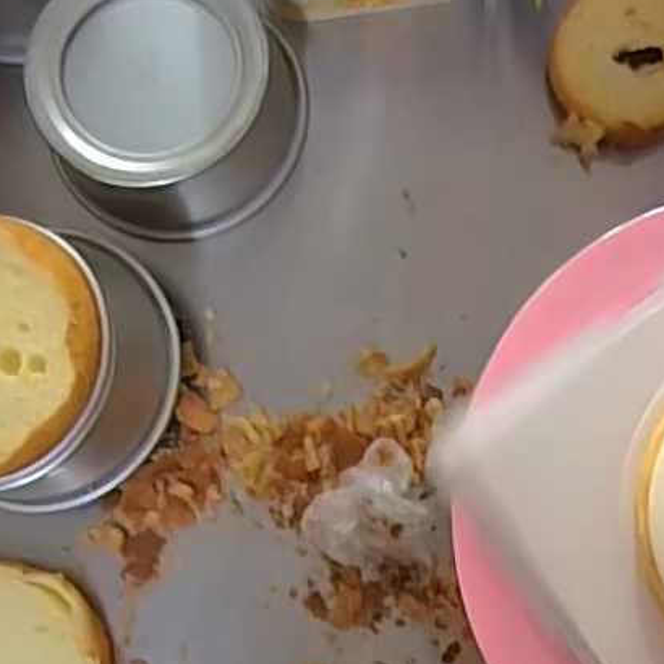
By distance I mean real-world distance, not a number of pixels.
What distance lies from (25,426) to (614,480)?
0.905ft

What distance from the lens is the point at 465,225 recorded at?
1.865 ft

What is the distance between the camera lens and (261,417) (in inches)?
22.15

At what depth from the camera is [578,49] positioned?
548mm

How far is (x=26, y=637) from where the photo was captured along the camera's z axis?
54.0 centimetres

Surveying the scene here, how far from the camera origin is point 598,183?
57.7 centimetres

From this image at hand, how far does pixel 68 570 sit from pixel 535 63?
419 millimetres

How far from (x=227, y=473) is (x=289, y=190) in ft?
0.588

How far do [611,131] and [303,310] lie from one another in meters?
0.212

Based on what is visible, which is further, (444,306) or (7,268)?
(444,306)

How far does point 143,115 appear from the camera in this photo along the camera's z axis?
1.748 feet

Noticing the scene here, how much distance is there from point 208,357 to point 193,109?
14.7cm

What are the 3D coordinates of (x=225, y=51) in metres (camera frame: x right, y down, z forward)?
(-0.059, -0.158, 0.533)

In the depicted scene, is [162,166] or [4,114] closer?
[162,166]

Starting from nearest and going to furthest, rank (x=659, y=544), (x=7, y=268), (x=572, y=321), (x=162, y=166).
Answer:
1. (x=659, y=544)
2. (x=572, y=321)
3. (x=7, y=268)
4. (x=162, y=166)

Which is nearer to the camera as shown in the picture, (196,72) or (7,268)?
(7,268)

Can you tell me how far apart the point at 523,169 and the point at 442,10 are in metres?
0.112

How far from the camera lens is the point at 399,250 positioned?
0.574m

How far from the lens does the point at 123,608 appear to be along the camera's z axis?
557 millimetres

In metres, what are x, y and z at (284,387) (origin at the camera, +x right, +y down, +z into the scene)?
(-0.028, 0.033, 0.565)

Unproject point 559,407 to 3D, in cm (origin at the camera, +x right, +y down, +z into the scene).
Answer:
(9.9, 3.3, 40.4)

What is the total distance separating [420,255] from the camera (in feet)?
1.876

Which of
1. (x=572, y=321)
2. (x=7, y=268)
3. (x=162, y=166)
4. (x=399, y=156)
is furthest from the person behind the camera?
(x=399, y=156)
